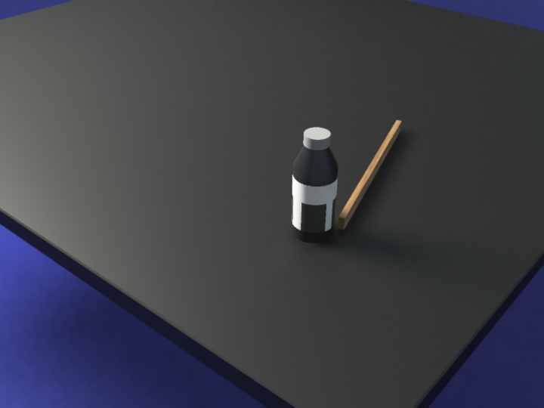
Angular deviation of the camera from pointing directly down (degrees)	57
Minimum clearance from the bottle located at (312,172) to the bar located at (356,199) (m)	0.005
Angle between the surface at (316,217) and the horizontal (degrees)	90
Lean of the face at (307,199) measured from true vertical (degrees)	0
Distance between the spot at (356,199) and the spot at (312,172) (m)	0.123
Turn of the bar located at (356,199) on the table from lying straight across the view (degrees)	67
